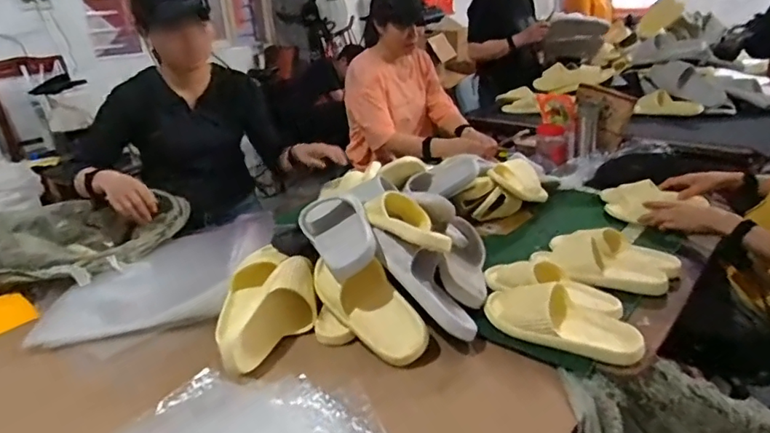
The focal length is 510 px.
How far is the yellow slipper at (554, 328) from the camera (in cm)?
78.8
